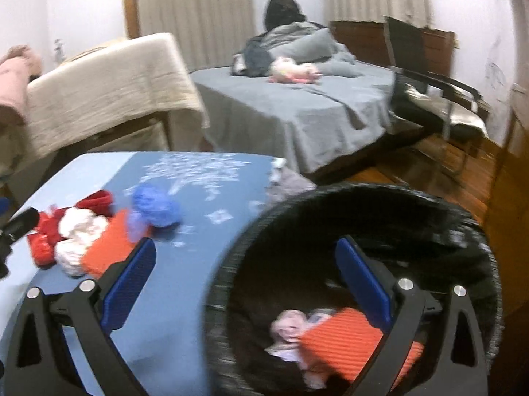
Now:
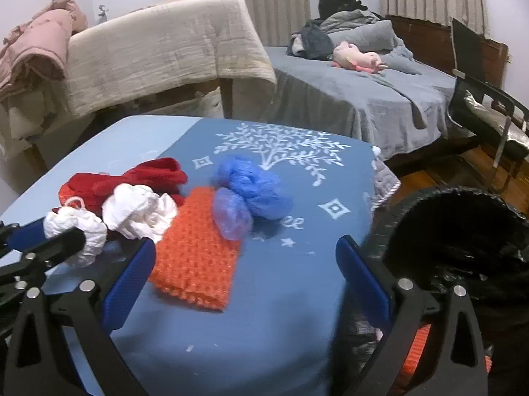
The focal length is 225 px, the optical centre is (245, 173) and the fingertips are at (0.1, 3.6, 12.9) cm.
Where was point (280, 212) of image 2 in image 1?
[165, 221]
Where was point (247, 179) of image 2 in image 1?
[146, 201]
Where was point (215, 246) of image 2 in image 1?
[125, 248]
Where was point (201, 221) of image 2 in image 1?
[119, 231]
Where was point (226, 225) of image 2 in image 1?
[131, 233]
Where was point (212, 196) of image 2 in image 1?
[125, 215]
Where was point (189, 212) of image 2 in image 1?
[112, 227]
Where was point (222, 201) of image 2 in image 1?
[129, 217]
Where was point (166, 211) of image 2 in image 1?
[100, 226]
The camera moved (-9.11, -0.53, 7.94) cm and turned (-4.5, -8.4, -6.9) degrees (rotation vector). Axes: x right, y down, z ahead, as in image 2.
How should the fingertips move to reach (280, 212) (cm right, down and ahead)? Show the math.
Match in image 1: (165, 221)
Lens distortion: too large to triangulate
Depth ≈ 18.4 cm
Right of the camera = (x - centre x) × depth / focal length = (280 - 245) × 18.4 / 225 = 2.9 cm
Down from the camera = (y - centre y) × depth / focal length = (212 - 173) × 18.4 / 225 = 3.2 cm
Offset = (right, down, depth) - fingertips = (2.9, 3.2, 18.4) - (0.1, 3.6, 12.9) = (2.8, -0.4, 5.5) cm
Between the fingers? no
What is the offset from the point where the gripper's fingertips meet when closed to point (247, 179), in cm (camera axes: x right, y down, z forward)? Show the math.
Match in image 1: (146, 201)
Lens distortion: too large to triangulate
Depth ≈ 20.2 cm
Right of the camera = (x - centre x) × depth / focal length = (247 - 245) × 20.2 / 225 = 0.2 cm
Down from the camera = (y - centre y) × depth / focal length = (179 - 173) × 20.2 / 225 = 0.5 cm
Offset = (right, down, depth) - fingertips = (0.2, 0.5, 20.2) - (0.1, 3.6, 12.9) = (0.1, -3.1, 7.3) cm
Between the fingers? no
